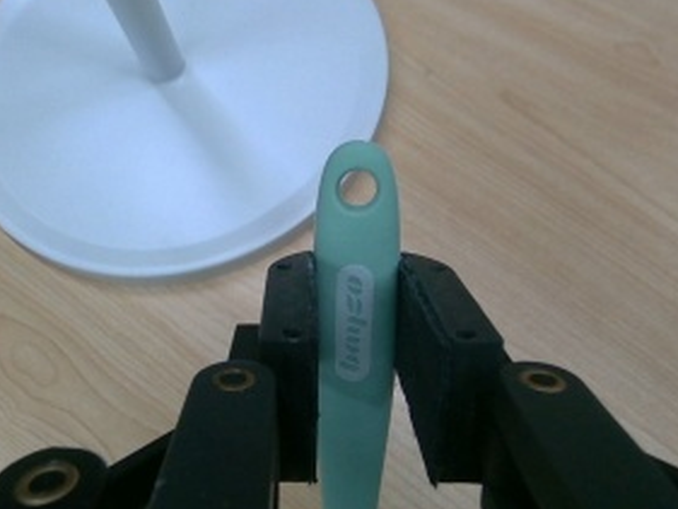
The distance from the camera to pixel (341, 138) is 23.5 centimetres.
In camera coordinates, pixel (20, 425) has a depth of 20.4 centimetres.
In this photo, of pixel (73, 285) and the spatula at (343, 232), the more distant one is pixel (73, 285).
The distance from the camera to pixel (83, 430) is 20.4 centimetres.
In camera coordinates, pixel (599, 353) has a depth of 21.2 centimetres.
